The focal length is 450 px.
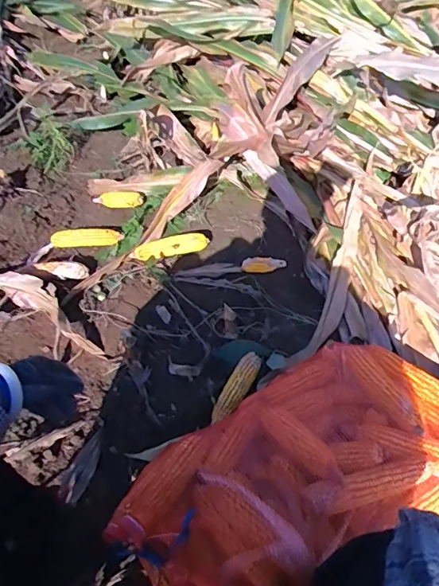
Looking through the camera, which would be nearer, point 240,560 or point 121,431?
point 240,560

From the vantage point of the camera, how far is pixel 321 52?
1652 mm

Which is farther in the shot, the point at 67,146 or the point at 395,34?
the point at 395,34

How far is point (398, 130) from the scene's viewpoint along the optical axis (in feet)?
4.802

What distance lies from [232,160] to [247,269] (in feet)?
1.651

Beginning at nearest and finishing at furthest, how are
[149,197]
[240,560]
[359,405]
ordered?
1. [240,560]
2. [359,405]
3. [149,197]

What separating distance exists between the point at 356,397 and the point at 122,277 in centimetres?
69.9

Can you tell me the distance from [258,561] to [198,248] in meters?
0.832

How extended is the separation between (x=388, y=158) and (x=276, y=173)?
0.359m

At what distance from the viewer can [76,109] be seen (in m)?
2.031

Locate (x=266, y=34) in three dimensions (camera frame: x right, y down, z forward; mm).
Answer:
(198, -1101, 1935)

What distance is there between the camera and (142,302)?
1199 millimetres

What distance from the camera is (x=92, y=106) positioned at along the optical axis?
200.5 cm

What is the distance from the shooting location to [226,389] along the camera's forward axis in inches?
38.87

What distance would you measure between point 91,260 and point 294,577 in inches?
37.50

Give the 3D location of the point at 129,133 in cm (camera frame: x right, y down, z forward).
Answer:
(-36.9, -65.2, 185.5)

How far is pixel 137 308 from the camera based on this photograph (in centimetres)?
118.9

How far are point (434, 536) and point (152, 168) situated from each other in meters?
1.485

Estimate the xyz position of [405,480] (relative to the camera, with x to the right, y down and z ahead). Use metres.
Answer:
(0.307, 0.310, 0.751)

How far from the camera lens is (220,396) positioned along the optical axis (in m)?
0.984

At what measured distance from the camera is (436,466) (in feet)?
2.532

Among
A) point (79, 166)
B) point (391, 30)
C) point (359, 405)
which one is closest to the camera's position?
point (359, 405)
